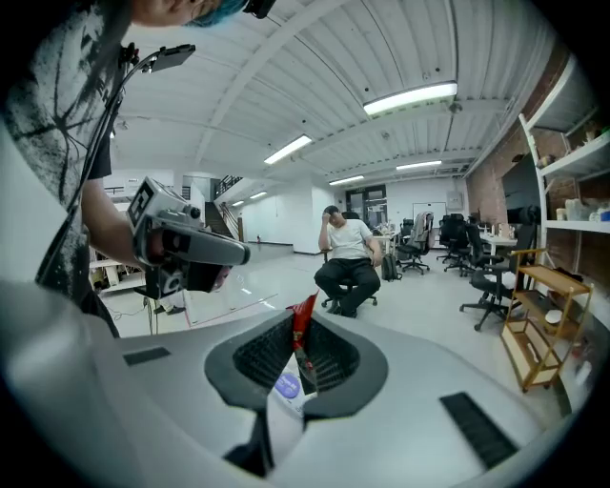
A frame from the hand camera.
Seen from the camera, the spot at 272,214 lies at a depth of 5.788 m.
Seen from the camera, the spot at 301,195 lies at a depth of 4.805 m.
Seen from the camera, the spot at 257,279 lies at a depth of 2.742 m.
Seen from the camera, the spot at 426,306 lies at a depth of 1.331 m.
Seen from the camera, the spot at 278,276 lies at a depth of 2.917 m.
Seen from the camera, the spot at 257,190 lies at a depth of 5.252 m.
